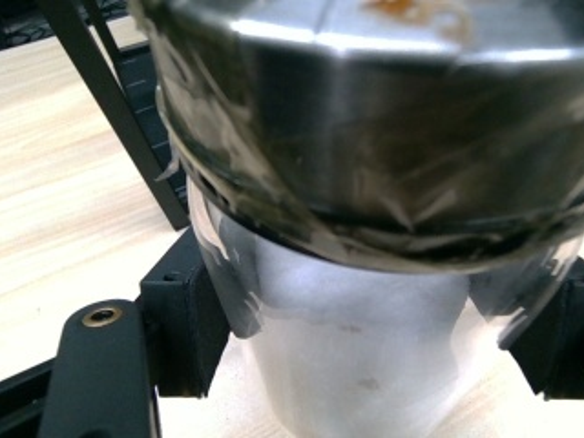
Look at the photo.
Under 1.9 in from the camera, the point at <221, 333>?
No
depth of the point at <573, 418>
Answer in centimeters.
17 cm
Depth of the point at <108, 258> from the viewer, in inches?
10 in
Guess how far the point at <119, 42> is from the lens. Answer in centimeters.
44 cm
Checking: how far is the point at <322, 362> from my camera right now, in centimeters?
7 cm
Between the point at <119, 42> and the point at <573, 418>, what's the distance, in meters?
0.50 m
